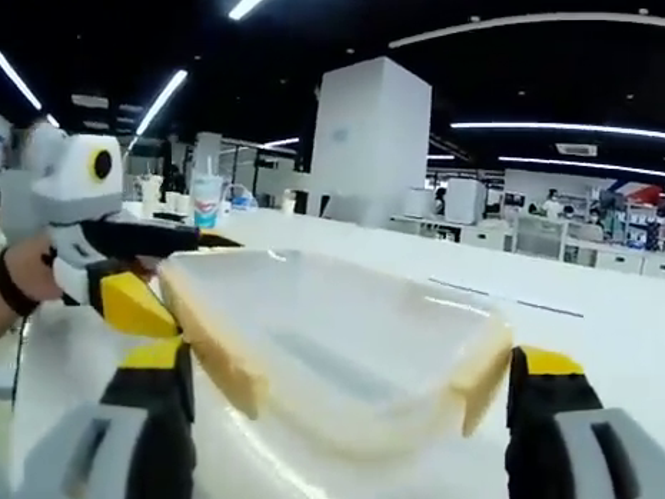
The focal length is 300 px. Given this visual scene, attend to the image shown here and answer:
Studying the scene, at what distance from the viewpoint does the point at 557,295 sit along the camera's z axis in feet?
1.45

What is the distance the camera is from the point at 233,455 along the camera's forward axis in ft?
0.41

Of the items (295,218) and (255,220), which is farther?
(295,218)

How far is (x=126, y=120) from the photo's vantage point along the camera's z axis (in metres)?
4.71

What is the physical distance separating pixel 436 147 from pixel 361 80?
2490 millimetres

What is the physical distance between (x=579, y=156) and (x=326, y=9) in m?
5.37

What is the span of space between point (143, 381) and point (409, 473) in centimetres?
13.0

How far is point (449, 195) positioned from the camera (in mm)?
2598

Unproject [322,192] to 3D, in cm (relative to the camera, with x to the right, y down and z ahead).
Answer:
(-12.4, -70.1, 365.9)

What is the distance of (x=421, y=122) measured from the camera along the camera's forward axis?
350.8 cm

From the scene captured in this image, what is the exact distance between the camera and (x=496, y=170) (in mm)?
4959

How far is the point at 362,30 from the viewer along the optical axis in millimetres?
2667

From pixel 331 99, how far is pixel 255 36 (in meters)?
1.30

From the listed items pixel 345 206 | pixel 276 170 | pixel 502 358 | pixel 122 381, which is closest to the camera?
pixel 122 381

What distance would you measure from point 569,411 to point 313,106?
468.3cm

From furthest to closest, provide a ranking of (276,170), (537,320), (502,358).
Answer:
(276,170) → (537,320) → (502,358)

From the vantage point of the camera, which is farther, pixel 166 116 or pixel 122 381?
pixel 166 116

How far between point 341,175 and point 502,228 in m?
1.94

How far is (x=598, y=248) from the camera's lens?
165.1cm

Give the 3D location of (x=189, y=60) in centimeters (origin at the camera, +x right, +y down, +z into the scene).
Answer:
(-212.0, -264.3, 335.3)

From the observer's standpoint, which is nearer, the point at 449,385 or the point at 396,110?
the point at 449,385

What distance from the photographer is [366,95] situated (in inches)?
124.24

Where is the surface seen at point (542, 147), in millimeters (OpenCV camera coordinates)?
(4071, -1877, 4552)
